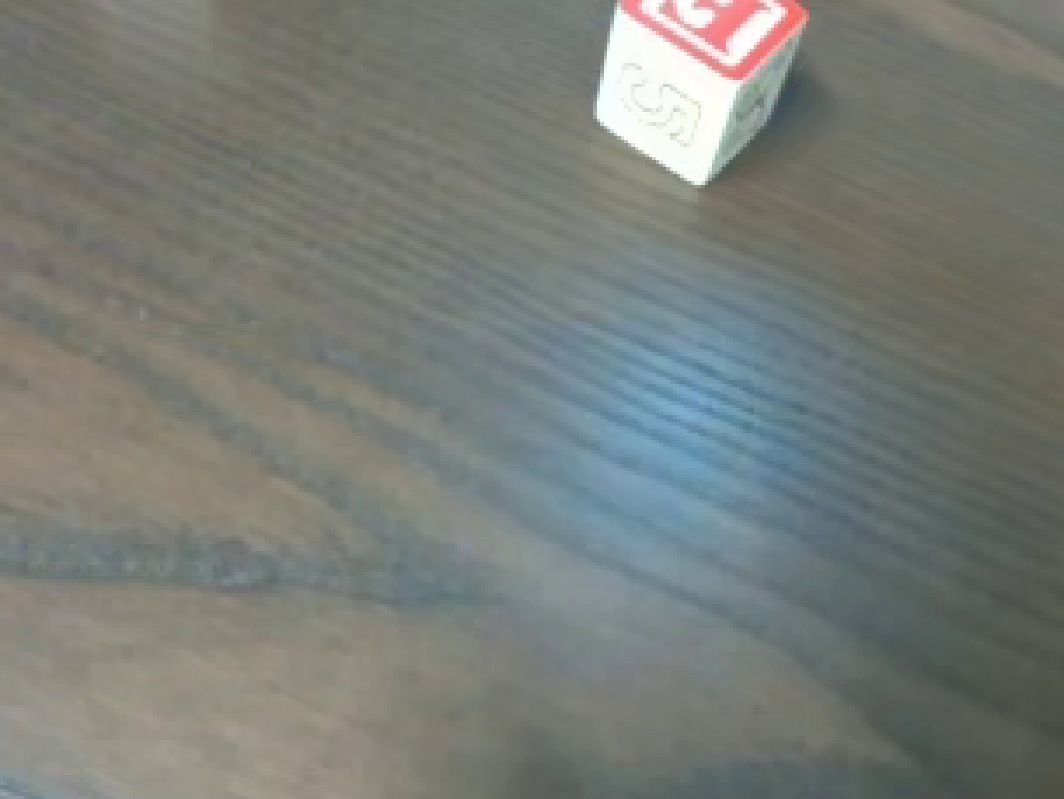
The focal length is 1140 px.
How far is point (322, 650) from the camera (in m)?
0.183
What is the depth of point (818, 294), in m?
0.237
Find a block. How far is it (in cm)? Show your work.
Location: (709, 26)
Opposite edges: (615, 9), (773, 111)
Apparent span = √((773 - 615)² + (111 - 9)²) = 188 px
Physical span ≈ 4.0 cm
Distance from the camera = focal length × physical span / apparent span = 1140 × 4.0 / 188 = 24.3 cm
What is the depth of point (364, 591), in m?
0.188
